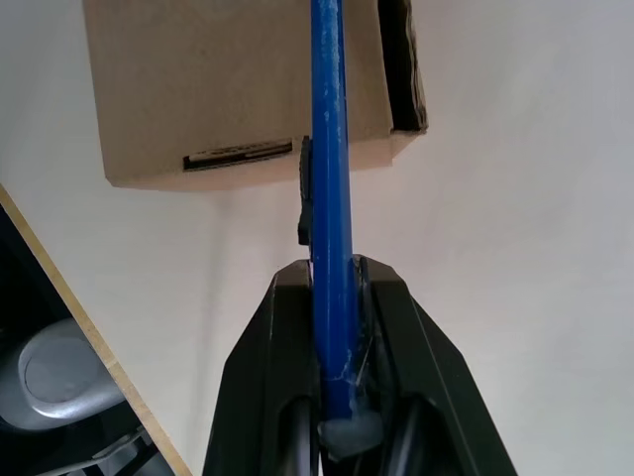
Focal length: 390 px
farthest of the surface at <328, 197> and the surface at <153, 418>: The surface at <153, 418>.
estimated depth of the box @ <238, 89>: 11 cm.
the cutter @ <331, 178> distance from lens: 7 cm.
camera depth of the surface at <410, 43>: 10 cm.
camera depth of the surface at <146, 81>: 12 cm.
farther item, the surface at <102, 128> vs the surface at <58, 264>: The surface at <58, 264>.
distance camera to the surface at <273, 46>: 11 cm.
